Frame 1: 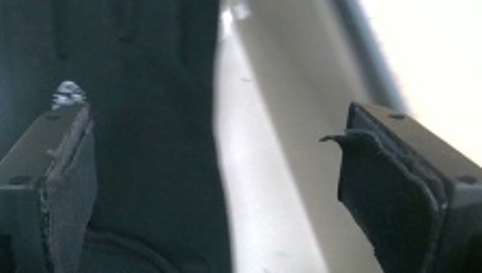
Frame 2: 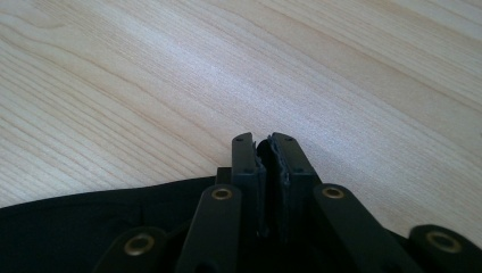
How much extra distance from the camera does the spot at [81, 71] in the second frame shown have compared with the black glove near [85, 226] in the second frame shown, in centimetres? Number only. 4.1
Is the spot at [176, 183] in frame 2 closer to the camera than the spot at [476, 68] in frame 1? yes
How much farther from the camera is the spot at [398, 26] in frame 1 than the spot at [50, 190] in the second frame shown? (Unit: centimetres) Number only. 15.9
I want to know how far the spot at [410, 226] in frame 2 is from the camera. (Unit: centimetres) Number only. 11.1
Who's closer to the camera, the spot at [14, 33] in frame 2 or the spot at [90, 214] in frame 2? spot at [90, 214] in frame 2
